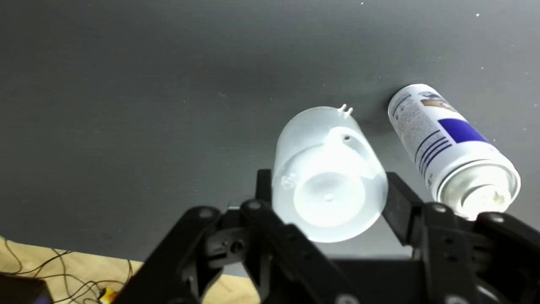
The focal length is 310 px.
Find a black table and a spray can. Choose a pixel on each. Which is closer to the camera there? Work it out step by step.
Black table: at (127, 126), depth: about 44.0 cm
Spray can: at (453, 148), depth: about 24.9 cm
Depths: 24.9 < 44.0
Closer to the camera: spray can
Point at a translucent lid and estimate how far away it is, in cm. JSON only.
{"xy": [329, 177], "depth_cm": 15.6}
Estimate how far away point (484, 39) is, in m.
0.34
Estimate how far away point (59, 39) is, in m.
0.38
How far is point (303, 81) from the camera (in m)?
0.38
